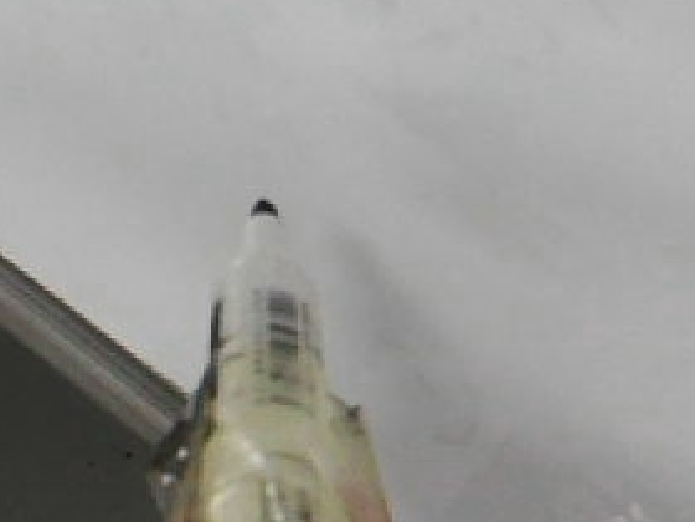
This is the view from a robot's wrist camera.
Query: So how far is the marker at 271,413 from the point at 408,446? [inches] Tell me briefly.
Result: Best guess: 4.8 inches.
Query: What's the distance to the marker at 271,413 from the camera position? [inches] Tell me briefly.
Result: The marker at 271,413 sits about 5.1 inches away.
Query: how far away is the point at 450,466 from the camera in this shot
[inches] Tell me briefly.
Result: 9.6 inches, roughly.
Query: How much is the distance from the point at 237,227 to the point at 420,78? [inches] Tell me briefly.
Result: Roughly 2.3 inches in a straight line.
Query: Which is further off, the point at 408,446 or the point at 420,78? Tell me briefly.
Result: Probably the point at 408,446.
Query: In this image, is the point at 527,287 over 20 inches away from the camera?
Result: nope
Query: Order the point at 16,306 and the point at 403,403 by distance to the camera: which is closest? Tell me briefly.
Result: The point at 403,403 is closer.
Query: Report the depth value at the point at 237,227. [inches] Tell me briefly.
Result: Roughly 9.8 inches from the viewpoint.
